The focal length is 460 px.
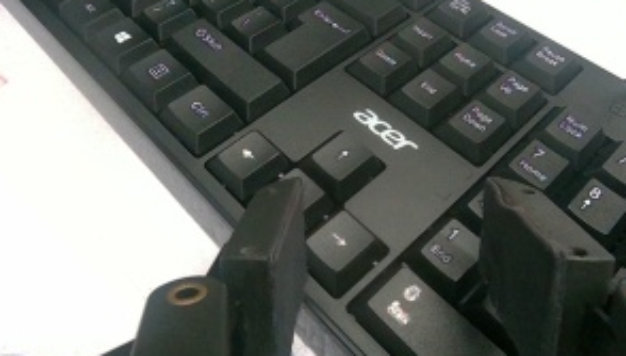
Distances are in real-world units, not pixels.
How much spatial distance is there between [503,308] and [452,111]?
71 mm

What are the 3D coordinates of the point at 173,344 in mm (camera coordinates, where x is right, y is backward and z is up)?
(-17, -59, -21)

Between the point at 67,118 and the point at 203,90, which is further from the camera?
the point at 67,118

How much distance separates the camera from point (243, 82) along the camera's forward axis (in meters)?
0.152

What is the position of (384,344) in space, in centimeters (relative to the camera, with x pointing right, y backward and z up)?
(1.7, -10.6, -3.9)

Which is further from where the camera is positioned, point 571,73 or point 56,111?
point 56,111

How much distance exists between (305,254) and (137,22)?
0.118 meters

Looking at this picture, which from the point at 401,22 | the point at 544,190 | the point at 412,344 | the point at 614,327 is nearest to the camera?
the point at 614,327

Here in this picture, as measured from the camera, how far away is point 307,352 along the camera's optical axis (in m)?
0.120

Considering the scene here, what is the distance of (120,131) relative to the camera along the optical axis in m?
0.166

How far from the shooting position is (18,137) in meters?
0.169

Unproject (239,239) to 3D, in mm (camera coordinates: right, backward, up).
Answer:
(-12, -77, -10)

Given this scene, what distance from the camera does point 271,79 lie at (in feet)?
0.498

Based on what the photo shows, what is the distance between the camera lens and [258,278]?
0.071 metres

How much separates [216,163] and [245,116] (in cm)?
2.0

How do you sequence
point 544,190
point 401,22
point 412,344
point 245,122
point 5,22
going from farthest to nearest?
point 5,22 → point 401,22 → point 245,122 → point 544,190 → point 412,344

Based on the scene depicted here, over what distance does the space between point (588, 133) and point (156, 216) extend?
13.4 cm

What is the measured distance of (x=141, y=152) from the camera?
0.158m

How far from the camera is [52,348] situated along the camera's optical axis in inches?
4.93

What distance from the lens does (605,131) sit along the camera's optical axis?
0.136 metres

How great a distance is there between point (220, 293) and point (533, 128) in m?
0.112

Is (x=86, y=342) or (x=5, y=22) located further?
(x=5, y=22)

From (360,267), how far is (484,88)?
7.6 centimetres
